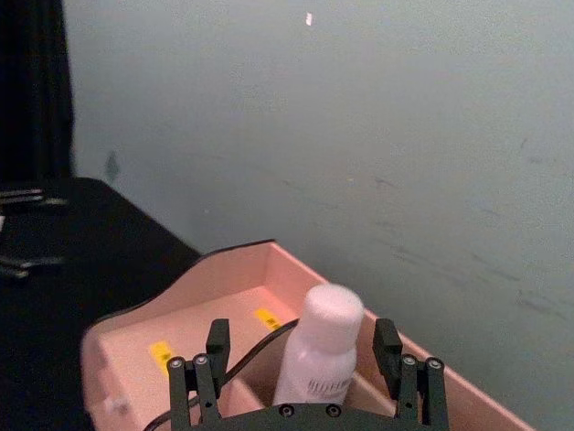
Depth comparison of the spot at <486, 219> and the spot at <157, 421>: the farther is the spot at <486, 219>.
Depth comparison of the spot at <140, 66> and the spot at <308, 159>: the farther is the spot at <140, 66>.
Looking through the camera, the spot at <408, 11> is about 12.5 inches away.
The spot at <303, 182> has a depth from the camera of 17.0 inches.
